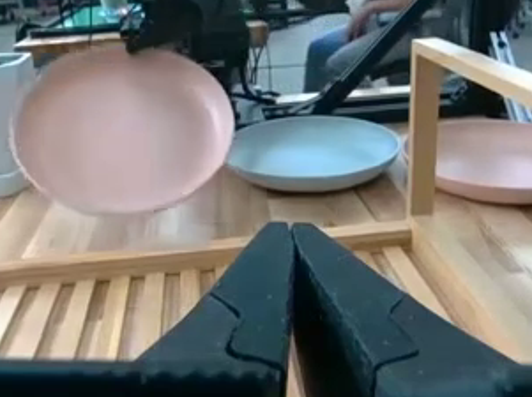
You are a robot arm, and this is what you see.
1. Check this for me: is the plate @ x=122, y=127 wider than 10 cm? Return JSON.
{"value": true}
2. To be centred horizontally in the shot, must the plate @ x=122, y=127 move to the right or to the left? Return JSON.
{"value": "right"}
